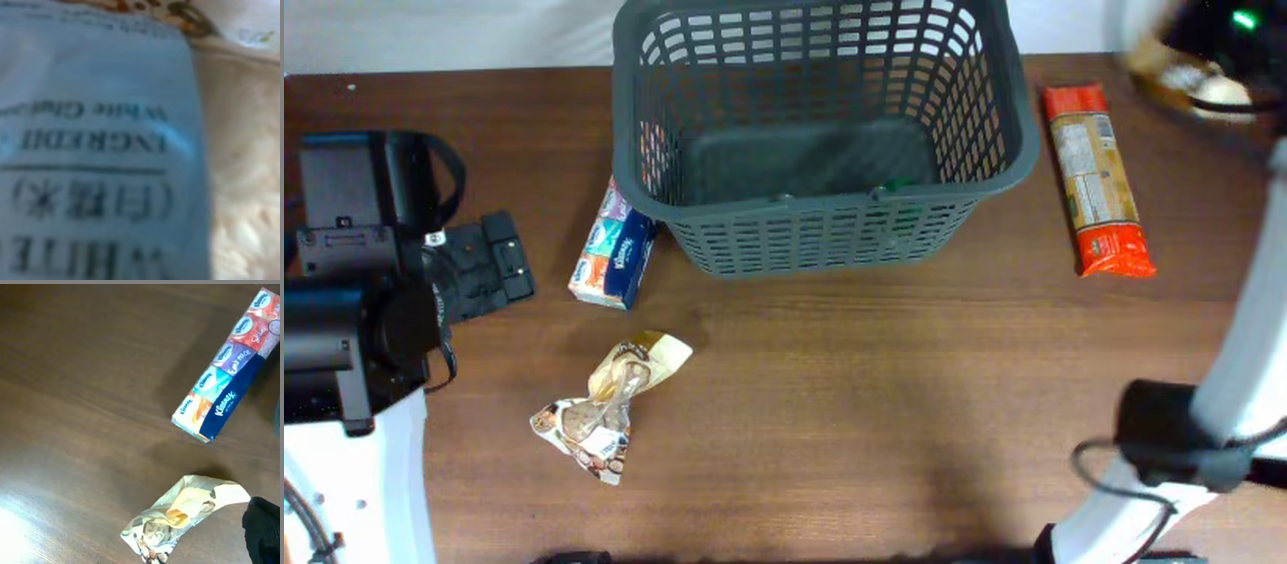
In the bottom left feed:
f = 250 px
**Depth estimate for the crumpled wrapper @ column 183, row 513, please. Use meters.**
about 0.378m

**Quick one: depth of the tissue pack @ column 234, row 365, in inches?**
about 16.2in

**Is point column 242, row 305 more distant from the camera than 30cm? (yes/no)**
yes

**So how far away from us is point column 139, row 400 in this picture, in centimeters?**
about 47.7cm

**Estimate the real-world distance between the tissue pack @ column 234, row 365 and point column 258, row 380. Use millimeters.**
about 85mm

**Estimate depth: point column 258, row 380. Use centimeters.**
about 46.8cm

